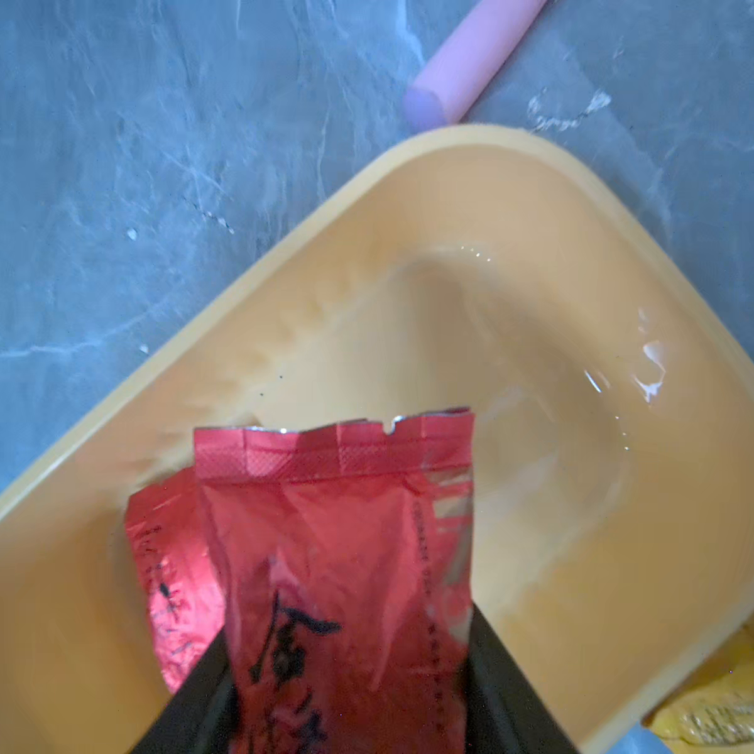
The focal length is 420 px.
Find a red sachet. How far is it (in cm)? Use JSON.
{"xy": [334, 509], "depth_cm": 7.7}
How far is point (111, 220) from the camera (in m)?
0.20
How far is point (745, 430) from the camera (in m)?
0.12
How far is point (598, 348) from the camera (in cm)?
16.0
